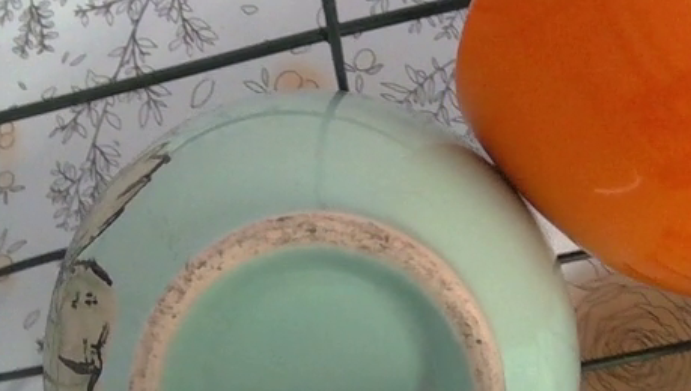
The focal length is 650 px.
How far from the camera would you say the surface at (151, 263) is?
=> That's 98 millimeters.
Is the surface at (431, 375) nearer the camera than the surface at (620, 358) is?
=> Yes.
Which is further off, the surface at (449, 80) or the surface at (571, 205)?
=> The more distant is the surface at (449, 80).
